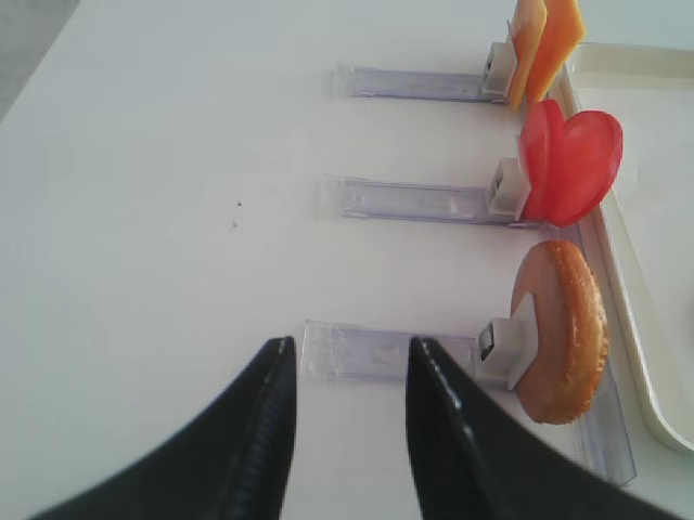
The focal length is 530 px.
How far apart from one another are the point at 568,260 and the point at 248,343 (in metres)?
0.194

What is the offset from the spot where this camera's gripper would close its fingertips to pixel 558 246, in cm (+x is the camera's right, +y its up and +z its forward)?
(10.5, 2.2, 14.8)

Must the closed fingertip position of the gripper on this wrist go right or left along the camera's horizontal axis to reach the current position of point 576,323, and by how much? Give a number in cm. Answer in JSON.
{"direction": "right", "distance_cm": 10.2}

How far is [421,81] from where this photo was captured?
1.590 ft

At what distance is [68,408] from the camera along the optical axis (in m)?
0.312

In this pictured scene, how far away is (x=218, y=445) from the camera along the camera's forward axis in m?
0.075

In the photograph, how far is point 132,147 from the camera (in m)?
0.434

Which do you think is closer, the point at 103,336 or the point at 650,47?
the point at 103,336

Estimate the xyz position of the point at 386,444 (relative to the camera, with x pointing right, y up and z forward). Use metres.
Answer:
(0.022, -0.118, 0.301)

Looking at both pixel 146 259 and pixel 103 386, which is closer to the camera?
pixel 103 386

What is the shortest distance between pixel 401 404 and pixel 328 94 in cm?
28.2

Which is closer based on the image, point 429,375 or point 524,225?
point 429,375

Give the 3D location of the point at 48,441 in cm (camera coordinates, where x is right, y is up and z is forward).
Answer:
(-16.8, -11.6, 30.1)

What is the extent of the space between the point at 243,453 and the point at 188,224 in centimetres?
33.5

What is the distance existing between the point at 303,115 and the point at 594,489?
0.423 meters

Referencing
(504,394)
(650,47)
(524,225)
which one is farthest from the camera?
(650,47)

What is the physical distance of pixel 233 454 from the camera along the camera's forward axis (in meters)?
0.072

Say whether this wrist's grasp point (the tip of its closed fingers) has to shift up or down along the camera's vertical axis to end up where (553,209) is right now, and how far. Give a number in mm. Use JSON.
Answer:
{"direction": "up", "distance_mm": 45}

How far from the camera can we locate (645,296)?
361 mm

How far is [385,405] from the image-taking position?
313mm

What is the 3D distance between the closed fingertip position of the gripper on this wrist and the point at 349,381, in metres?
0.209

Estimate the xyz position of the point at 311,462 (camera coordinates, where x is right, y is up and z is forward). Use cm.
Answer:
(-2.0, -12.5, 29.5)

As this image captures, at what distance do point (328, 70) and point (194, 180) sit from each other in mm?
169

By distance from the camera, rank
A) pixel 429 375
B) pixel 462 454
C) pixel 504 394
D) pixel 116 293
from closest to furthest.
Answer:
1. pixel 462 454
2. pixel 429 375
3. pixel 504 394
4. pixel 116 293

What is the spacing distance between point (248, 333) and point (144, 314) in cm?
7.0

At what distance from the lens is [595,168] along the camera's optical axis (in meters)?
0.338

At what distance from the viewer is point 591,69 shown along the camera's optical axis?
1.607 ft
